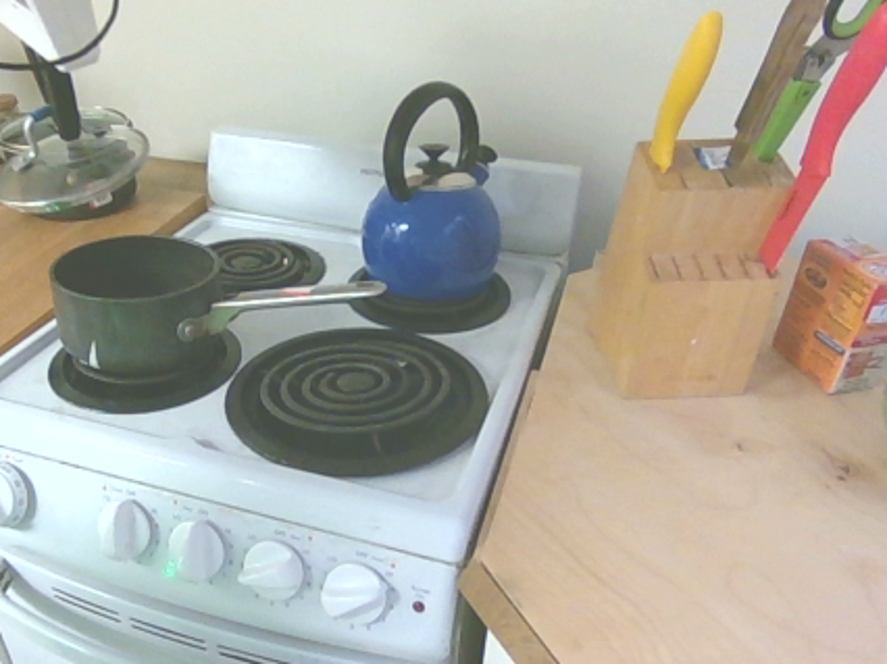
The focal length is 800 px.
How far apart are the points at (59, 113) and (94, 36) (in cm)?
12.7
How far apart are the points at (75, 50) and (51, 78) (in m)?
0.095
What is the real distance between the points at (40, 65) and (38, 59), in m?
0.006
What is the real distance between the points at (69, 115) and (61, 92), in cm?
2.5
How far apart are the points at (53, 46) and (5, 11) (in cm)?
10.7
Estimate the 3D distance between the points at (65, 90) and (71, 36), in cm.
11.3
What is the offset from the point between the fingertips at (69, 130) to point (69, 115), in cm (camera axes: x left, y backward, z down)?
-0.6, 1.8, -0.8
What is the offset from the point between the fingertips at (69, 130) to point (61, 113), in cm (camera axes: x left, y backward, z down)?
-0.1, 2.4, -0.8
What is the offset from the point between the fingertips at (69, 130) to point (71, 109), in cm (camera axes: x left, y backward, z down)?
-0.9, 2.0, -1.3
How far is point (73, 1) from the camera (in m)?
0.618
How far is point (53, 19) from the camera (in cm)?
61.5
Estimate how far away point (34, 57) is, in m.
0.711
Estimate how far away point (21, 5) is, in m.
0.645
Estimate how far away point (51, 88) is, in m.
0.723
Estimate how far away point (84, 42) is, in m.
0.636
